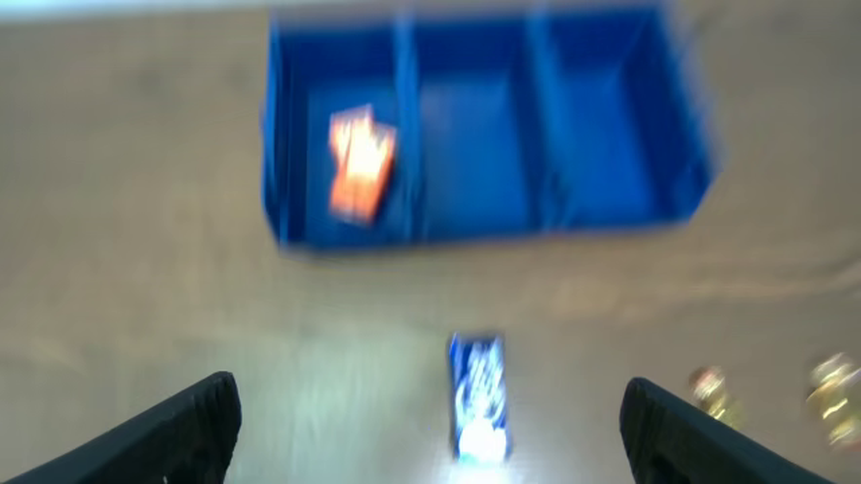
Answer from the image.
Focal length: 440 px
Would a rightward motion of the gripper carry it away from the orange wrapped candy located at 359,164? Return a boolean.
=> true
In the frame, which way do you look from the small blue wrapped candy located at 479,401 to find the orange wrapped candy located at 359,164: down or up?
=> up
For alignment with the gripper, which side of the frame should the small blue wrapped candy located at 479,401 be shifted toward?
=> left
